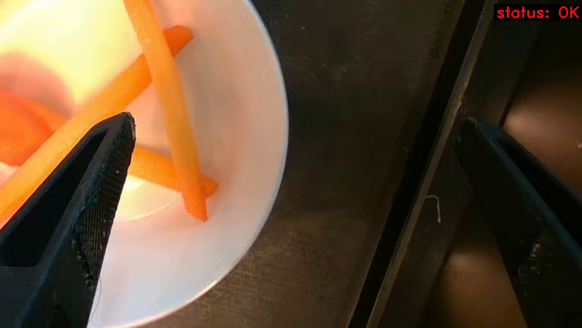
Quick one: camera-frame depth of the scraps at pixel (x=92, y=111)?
5.5 in.

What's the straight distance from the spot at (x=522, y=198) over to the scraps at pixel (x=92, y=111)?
4.8 in.

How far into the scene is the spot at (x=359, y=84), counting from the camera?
6.6 in.

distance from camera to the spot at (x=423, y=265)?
7.6 in.

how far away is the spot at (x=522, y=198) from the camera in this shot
3.7 in.

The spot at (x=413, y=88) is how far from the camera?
6.7 in.

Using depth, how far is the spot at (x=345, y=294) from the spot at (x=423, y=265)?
1.4 in.

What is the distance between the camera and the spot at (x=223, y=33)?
5.4 in.

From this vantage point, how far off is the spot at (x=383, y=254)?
7.3 in.

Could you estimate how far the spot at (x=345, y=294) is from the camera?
7.4 in.

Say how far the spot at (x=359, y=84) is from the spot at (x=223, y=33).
2.2 in.

